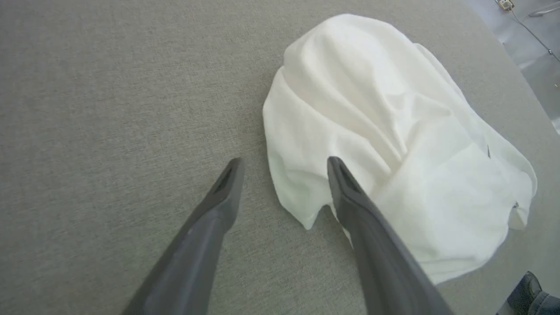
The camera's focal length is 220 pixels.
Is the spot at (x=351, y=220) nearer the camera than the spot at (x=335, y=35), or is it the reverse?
The spot at (x=351, y=220)
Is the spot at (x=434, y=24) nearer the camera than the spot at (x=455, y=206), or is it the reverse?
The spot at (x=455, y=206)
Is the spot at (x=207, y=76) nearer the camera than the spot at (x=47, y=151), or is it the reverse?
The spot at (x=47, y=151)
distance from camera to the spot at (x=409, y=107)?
13.1 cm
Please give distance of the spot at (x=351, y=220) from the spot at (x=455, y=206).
9.3 cm
